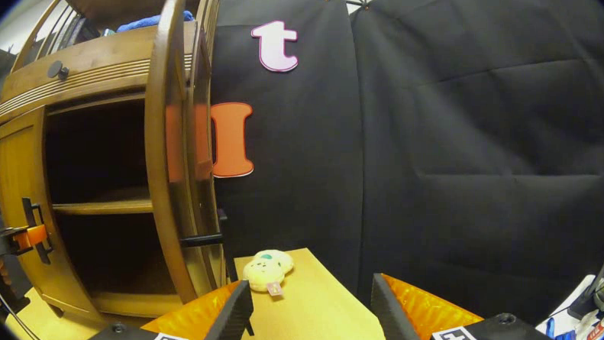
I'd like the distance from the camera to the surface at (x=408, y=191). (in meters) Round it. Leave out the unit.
0.93
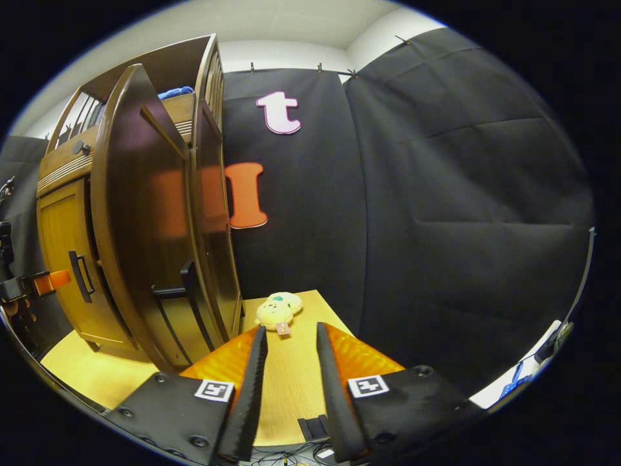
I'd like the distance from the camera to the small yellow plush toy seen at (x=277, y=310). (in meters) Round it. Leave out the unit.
0.70
